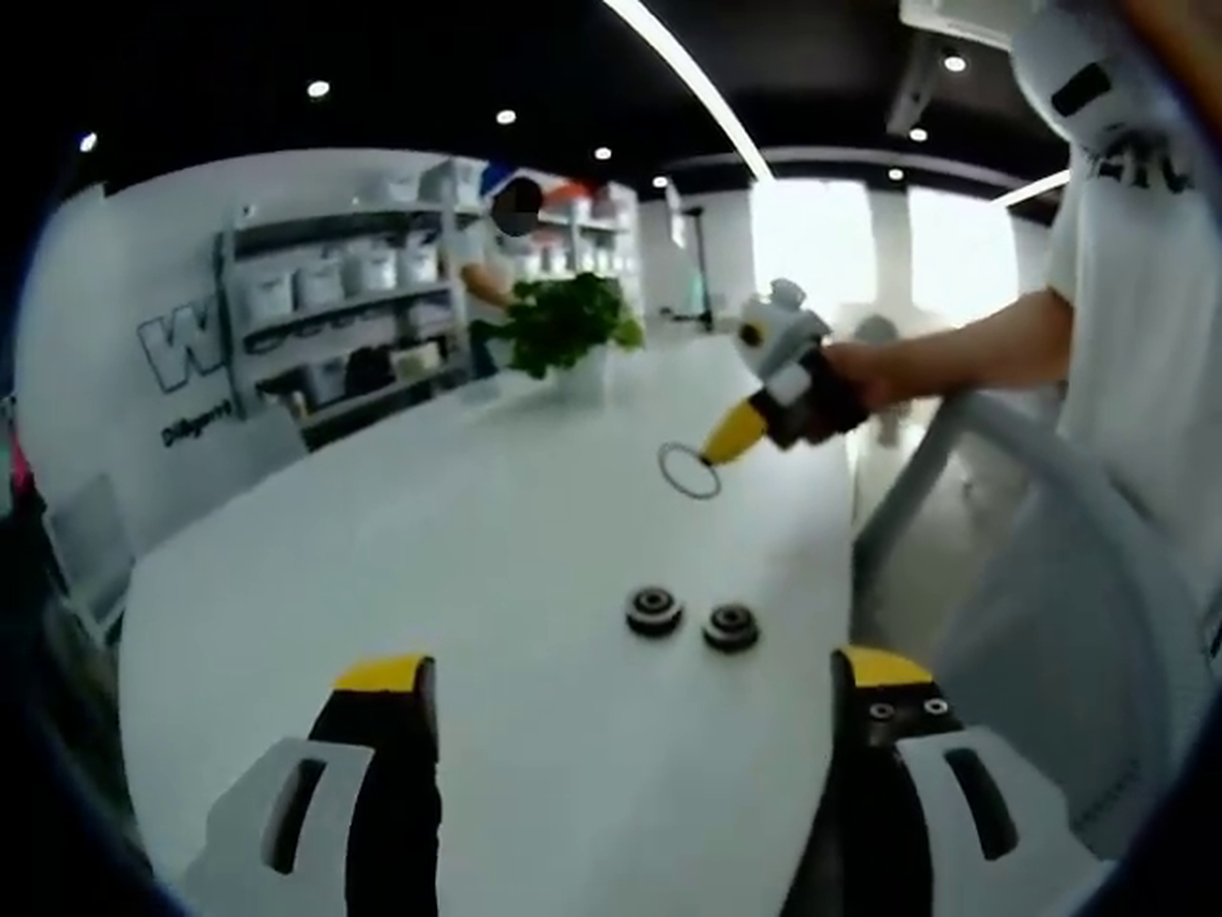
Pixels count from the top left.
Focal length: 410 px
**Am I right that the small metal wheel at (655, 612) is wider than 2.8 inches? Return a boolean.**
False

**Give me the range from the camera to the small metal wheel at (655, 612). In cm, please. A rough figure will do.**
30 centimeters.

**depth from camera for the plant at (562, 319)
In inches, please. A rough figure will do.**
About 33 inches from the camera.

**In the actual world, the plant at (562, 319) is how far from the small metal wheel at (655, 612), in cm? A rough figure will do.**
~72 centimeters

